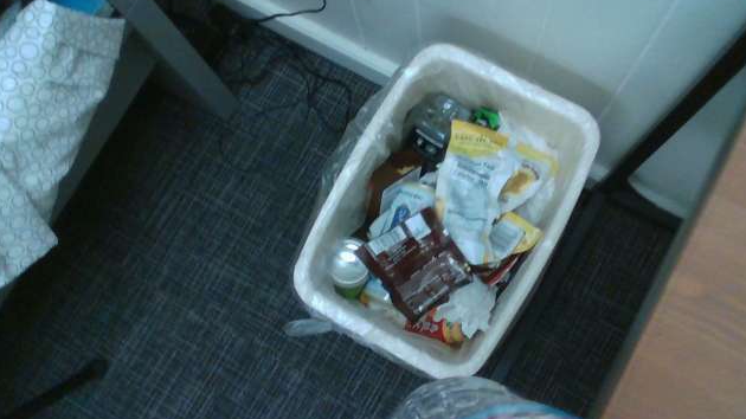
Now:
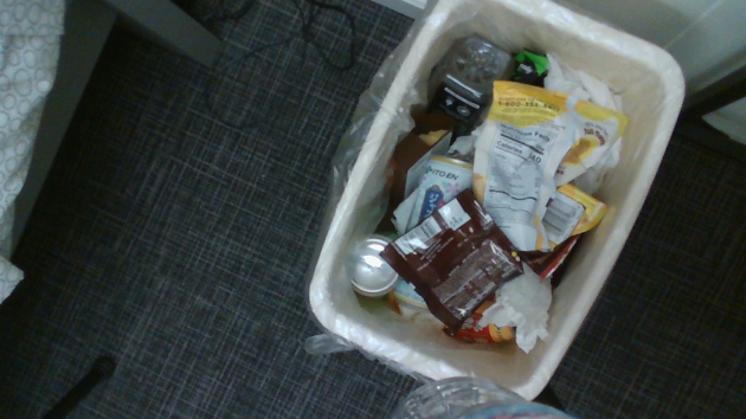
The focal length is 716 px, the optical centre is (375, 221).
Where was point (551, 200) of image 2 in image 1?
[496, 220]
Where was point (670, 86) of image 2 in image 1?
[589, 136]
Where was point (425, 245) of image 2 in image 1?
[392, 249]
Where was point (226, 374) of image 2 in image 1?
[208, 384]
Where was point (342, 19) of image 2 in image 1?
[341, 91]
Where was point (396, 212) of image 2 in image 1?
[371, 227]
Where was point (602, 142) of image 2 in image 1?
[536, 177]
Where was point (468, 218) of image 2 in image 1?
[429, 231]
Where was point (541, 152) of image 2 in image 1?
[488, 178]
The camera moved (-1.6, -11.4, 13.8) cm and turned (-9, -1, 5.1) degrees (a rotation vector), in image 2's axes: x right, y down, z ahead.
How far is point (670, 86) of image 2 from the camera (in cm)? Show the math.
In image 1: (589, 136)
Lens distortion: small
Without the rotation = (589, 136) rotated by (9, 1, -5.1) degrees = (596, -2)
Shift in y = -2 − 86 = -88 px
Pixels from centre = -2 − 221 = -223 px
Depth = (focal length × move down − pixels from centre × move ahead) / shift = (716 × (-11.4) − (-223) × 13.8) / (-88) = (-8162.4 − (-3077.4)) / (-88) = -5085 / (-88) = 57.8 cm
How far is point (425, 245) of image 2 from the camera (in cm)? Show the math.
In image 1: (392, 249)
Lens distortion: small
Without the rotation = (392, 249) rotated by (9, 1, -5.1) degrees = (402, 134)
Shift in y = 134 − 245 = -111 px
Pixels from centre = 134 − 221 = -87 px
Depth = (focal length × move down − pixels from centre × move ahead) / shift = (716 × (-11.4) − (-87) × 13.8) / (-111) = (-8162.4 − (-1200.6)) / (-111) = -6961.8 / (-111) = 62.7 cm
